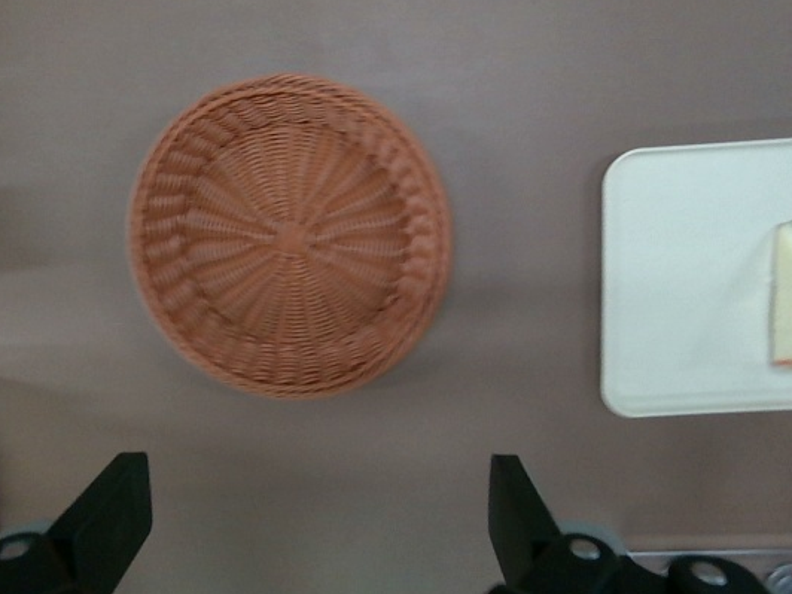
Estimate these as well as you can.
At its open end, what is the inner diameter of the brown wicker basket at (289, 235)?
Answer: Approximately 10.8 inches
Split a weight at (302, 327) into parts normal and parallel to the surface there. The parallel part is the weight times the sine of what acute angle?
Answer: Approximately 5°
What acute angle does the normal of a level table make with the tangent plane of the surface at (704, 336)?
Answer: Approximately 90°
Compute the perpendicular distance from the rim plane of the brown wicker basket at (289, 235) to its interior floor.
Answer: Approximately 1.8 inches
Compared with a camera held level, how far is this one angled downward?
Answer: Approximately 77°
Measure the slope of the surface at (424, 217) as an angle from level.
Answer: Approximately 57°
